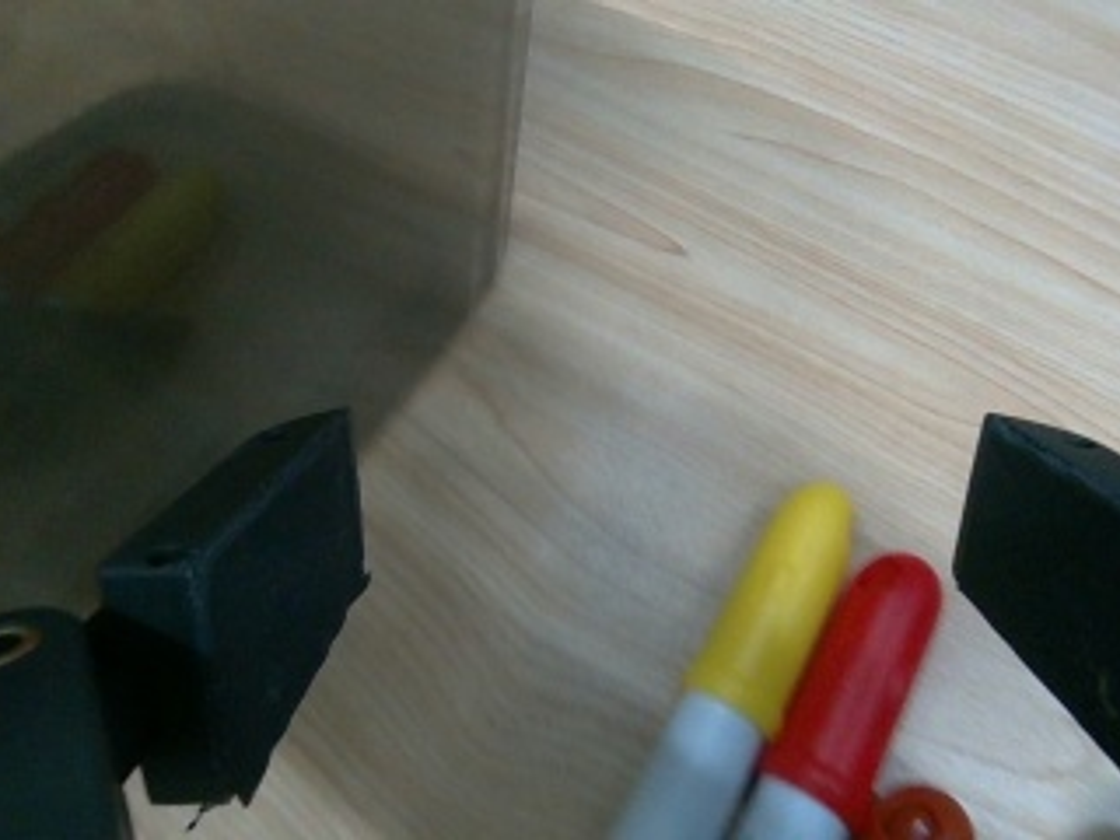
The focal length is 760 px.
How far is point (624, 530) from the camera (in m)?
0.149
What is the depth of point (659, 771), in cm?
11.6
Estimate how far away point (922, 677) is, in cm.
13.8
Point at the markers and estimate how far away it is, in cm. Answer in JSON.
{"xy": [796, 631], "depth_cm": 12.7}
